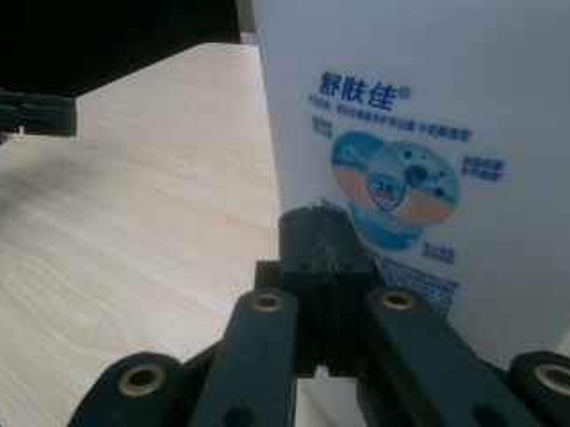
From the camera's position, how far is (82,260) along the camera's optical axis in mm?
285

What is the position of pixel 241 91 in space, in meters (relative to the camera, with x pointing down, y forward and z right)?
(-0.167, 0.529, -0.060)

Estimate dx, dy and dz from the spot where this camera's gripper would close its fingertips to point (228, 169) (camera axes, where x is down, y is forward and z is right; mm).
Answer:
(-48, 257, -60)

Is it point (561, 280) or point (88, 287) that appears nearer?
point (561, 280)

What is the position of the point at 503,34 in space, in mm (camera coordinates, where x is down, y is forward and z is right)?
(-32, 69, 39)

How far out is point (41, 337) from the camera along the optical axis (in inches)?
9.17

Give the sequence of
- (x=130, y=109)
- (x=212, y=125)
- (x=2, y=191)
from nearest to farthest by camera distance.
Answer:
(x=2, y=191) → (x=212, y=125) → (x=130, y=109)

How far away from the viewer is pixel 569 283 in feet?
0.287

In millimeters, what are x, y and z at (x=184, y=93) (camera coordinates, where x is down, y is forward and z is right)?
(-169, 540, -142)

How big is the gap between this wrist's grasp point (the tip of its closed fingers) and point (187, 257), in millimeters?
184

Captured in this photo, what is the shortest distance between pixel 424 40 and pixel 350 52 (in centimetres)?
1.8

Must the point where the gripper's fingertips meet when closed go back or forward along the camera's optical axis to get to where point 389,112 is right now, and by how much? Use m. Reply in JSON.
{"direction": "back", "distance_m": 0.021}

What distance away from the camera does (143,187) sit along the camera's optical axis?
0.357m

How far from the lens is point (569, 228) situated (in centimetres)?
8.0

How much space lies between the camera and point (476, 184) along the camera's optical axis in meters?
0.087

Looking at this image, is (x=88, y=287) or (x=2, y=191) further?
(x=2, y=191)

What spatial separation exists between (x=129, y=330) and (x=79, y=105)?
1.416 feet

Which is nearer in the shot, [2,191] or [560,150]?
[560,150]

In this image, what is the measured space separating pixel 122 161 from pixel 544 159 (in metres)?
0.395

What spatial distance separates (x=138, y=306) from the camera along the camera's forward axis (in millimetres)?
245

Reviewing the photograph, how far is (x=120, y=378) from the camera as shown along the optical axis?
0.056 m

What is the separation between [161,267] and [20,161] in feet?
0.899

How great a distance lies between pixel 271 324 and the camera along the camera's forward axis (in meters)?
0.065

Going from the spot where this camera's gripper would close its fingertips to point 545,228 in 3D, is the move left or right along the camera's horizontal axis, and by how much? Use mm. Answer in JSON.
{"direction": "right", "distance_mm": 49}

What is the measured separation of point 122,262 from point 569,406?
0.276 m

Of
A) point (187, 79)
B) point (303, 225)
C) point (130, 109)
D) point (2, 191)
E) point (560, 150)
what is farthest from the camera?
point (187, 79)

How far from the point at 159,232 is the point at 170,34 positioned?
1464mm
